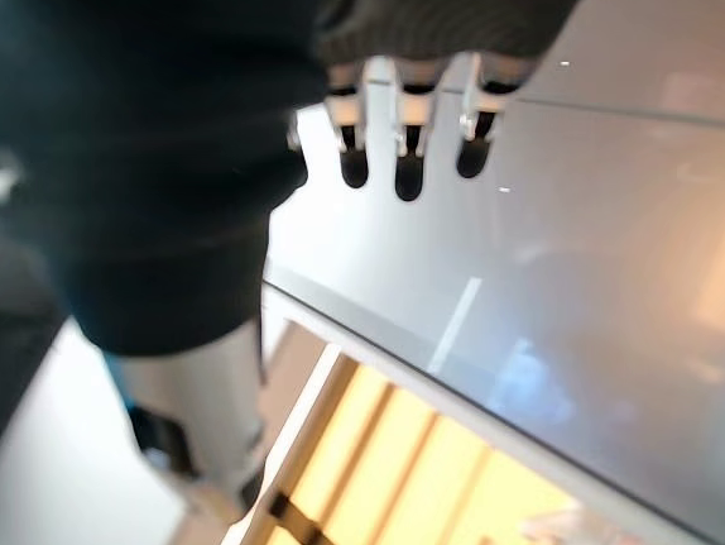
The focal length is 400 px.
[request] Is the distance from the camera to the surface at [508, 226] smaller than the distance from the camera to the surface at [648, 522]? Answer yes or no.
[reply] No
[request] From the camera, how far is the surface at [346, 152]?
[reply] 15.7 cm
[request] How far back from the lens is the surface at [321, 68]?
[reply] 6.3 cm
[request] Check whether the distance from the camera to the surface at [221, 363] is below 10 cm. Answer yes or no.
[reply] Yes
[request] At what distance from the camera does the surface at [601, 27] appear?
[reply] 41.3 cm
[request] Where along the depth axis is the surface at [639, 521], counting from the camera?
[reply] 34.5 cm
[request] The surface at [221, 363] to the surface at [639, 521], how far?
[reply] 43.0 cm
